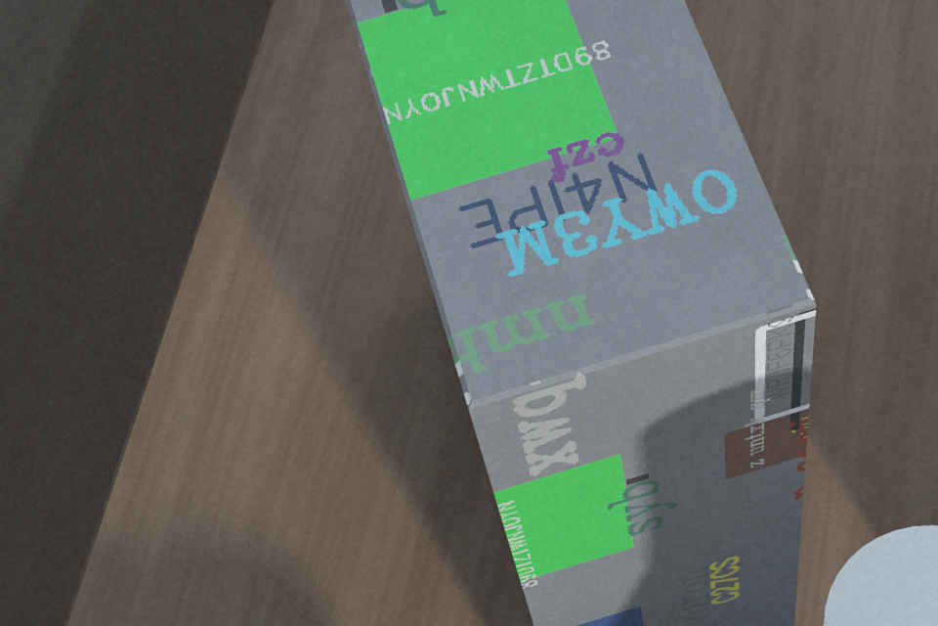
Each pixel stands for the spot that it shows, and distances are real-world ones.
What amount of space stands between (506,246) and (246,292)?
0.289 meters

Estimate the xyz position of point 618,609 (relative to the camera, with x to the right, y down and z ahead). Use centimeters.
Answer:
(3.0, 5.8, 35.0)

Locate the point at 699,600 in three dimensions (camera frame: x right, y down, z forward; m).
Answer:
(0.046, 0.058, 0.357)

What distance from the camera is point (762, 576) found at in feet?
1.167

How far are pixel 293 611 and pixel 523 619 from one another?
0.065 meters

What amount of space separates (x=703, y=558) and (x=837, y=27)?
0.932 feet

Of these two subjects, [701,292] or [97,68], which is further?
[97,68]

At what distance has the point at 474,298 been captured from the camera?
0.894 feet

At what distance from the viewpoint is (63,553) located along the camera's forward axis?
80.8 centimetres

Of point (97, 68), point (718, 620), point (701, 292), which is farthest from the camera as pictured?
point (97, 68)

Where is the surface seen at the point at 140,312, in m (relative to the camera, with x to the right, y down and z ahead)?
(-0.159, 0.000, 0.860)

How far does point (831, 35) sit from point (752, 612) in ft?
0.850

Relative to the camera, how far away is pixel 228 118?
3.096 feet

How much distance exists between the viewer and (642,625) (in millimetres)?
361

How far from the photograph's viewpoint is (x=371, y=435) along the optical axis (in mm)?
525

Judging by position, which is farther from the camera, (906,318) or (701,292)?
(906,318)

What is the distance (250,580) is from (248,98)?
17.2 centimetres

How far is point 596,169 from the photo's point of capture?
0.923ft

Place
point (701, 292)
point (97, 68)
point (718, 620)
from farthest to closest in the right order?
point (97, 68), point (718, 620), point (701, 292)

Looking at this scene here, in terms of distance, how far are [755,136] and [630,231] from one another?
294mm

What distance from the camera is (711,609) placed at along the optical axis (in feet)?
1.194

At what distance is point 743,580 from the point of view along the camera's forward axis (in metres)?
0.355
